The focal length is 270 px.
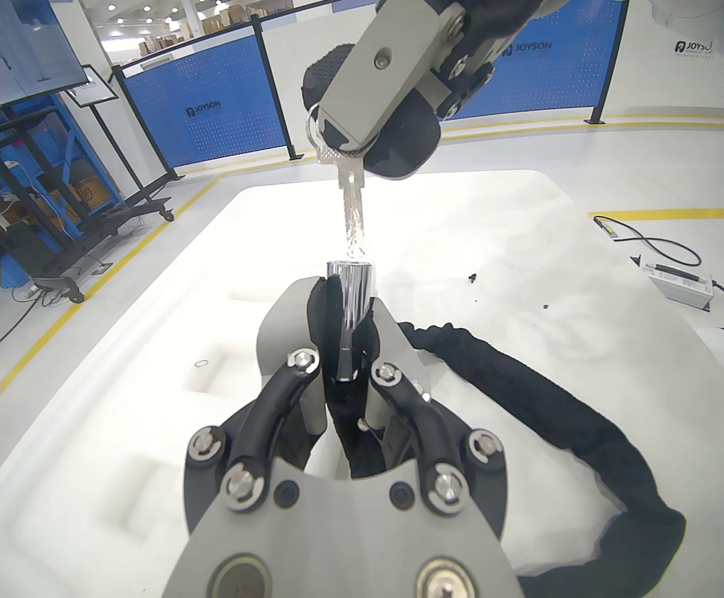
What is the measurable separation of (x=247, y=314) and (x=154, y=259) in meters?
1.930

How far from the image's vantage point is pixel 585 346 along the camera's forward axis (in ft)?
0.719

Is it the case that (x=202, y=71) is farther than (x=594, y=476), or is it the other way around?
(x=202, y=71)

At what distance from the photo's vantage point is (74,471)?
15.7cm

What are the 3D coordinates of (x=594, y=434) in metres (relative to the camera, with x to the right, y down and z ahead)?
(0.149, 0.078, 0.152)

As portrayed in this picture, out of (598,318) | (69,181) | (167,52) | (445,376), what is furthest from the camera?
(167,52)

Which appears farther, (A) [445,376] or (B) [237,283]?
(B) [237,283]

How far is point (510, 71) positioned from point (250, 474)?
330.7 centimetres

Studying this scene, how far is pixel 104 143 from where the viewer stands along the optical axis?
2364 millimetres

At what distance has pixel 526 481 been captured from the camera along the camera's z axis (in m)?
0.158

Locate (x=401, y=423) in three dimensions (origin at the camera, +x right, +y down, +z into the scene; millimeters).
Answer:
(16, 34, 77)

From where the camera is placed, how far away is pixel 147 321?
0.792 feet

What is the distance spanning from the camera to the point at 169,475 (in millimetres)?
159

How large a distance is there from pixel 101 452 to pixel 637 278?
49.3cm

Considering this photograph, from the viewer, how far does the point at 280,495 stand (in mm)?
59

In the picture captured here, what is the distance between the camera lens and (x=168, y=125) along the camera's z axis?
2.764 m

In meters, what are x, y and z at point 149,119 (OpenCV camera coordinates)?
(-2.112, -1.970, 2.730)

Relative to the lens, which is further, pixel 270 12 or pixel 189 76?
pixel 189 76

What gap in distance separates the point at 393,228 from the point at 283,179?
7.870 ft

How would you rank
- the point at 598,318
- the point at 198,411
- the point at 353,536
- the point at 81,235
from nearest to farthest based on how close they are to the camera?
the point at 353,536
the point at 198,411
the point at 598,318
the point at 81,235

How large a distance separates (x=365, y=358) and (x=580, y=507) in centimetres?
16.3

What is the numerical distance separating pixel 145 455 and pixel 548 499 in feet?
0.813

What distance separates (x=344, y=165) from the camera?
105 millimetres
